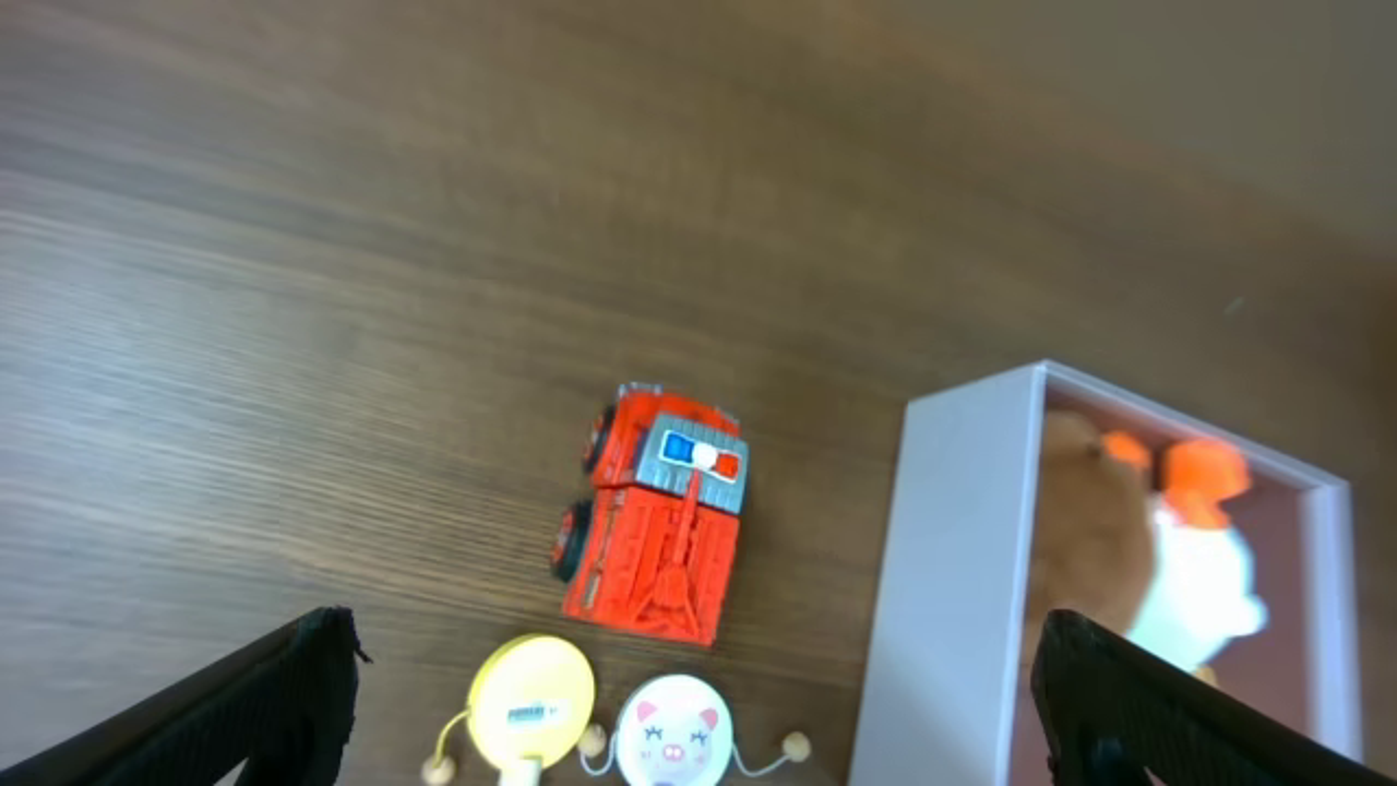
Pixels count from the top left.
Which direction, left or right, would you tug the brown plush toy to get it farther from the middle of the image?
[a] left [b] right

[b] right

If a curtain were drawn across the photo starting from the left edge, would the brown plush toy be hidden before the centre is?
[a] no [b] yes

[a] no

